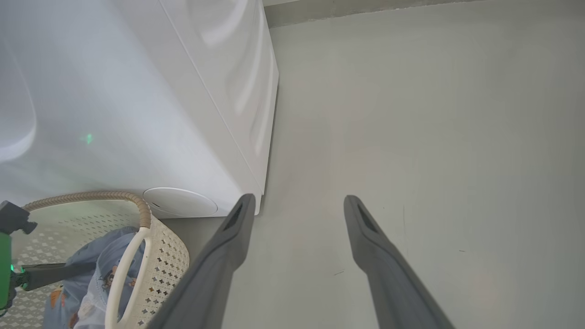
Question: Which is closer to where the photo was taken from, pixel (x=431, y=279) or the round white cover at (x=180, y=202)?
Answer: Pixel (x=431, y=279).

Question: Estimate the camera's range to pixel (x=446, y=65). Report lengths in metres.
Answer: ~0.539 metres.

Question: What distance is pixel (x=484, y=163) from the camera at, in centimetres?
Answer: ~37.8 centimetres.

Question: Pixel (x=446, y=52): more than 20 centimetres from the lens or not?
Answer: Yes.

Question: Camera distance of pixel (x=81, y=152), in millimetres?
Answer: ~241 millimetres.

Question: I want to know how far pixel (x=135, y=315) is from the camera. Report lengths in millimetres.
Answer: ~225 millimetres.

